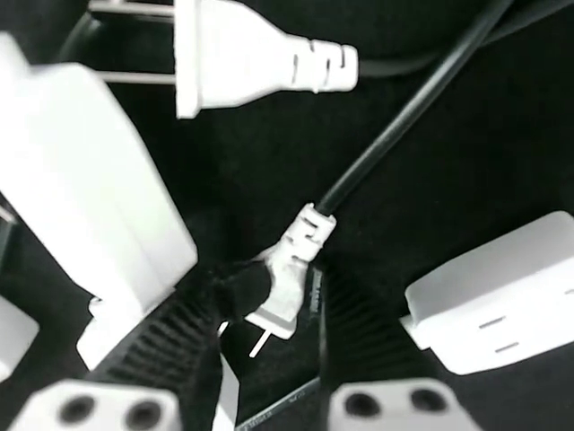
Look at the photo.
distance from camera to point (56,392): 7.5 cm
the socket at pixel (498,304) camera distance: 11.1 cm
depth diff the small white plug at pixel (289,268) - point (479,76): 2.3 cm
